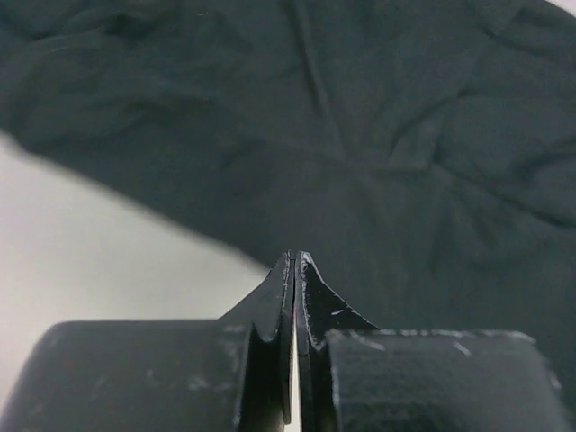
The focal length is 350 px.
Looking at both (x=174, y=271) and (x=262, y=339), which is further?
(x=174, y=271)

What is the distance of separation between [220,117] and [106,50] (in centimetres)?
8.2

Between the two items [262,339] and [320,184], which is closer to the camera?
[262,339]

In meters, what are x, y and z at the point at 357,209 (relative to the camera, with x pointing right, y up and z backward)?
(0.040, 0.005, -0.219)

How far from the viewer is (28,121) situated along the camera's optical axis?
8.79 inches

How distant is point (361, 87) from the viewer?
0.213 metres

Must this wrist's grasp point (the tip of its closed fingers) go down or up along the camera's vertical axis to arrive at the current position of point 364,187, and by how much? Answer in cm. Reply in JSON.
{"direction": "up", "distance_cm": 3.7}

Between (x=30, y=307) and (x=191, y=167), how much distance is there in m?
0.144

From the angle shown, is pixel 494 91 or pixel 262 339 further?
pixel 494 91

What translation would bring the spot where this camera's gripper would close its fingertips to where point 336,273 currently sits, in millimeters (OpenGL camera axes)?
(26, -16, -72)

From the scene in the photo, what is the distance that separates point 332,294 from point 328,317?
0.017 metres

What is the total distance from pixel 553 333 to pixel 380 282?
11.8 centimetres

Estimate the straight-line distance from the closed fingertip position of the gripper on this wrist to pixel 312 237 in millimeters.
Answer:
74

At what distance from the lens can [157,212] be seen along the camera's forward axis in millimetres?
227

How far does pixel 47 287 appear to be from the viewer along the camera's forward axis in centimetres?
23.1

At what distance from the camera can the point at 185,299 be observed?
23.1 centimetres

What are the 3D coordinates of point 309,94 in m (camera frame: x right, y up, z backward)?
(0.010, 0.075, -0.216)

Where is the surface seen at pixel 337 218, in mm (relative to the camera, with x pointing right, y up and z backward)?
(28, -1, -220)

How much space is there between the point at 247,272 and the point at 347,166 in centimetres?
9.3

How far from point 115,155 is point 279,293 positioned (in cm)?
17.7

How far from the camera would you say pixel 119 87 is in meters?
0.219

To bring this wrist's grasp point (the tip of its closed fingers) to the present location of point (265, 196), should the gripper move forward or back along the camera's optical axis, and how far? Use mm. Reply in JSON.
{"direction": "forward", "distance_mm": 74}

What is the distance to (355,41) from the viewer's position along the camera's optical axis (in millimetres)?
211

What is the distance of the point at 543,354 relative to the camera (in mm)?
227

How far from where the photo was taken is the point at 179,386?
3.1 cm
